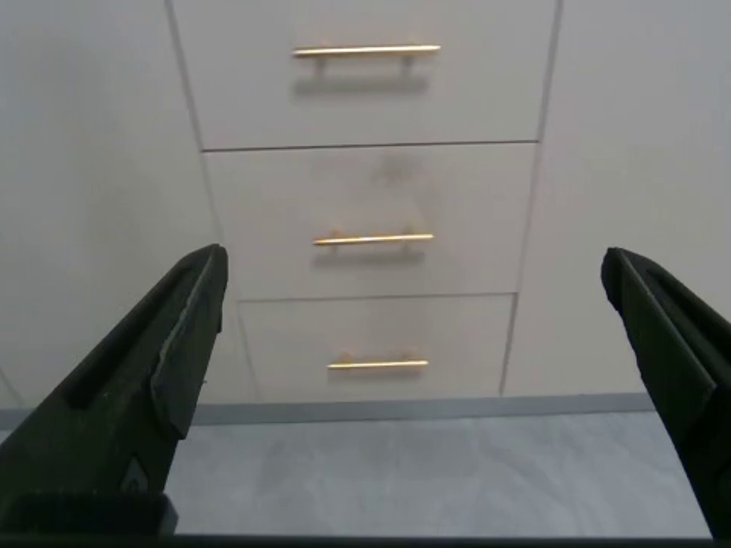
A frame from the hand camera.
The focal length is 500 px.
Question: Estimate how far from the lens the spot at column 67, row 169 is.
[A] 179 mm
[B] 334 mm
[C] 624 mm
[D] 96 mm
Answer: C

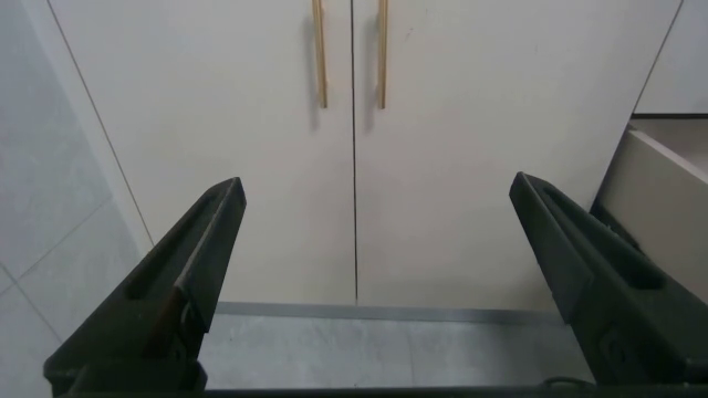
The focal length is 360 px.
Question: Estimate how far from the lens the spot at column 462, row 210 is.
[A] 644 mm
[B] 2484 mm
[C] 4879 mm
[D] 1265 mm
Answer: A

